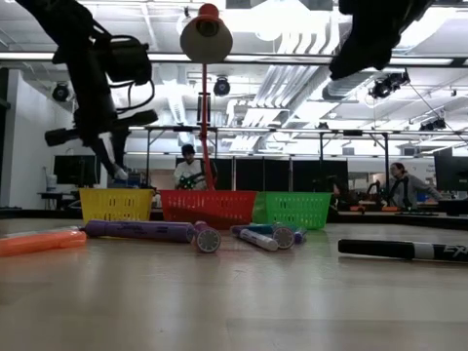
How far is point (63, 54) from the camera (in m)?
0.49
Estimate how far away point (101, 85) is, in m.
0.51
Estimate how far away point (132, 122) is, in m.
0.55
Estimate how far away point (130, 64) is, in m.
0.53
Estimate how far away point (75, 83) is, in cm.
50.3
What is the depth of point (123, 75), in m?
0.54
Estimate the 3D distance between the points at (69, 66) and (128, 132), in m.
0.14
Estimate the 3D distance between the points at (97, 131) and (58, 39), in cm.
16.6
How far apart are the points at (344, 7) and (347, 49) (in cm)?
9.1
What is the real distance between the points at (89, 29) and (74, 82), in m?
0.08
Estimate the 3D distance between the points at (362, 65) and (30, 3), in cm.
51.6
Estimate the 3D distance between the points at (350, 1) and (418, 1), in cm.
8.8
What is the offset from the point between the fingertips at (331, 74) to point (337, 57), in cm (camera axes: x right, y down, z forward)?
-0.1, -1.8, -2.4
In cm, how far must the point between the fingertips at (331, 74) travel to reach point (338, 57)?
3.1
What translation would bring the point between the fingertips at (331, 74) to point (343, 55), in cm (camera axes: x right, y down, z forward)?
0.5, -1.9, -2.9
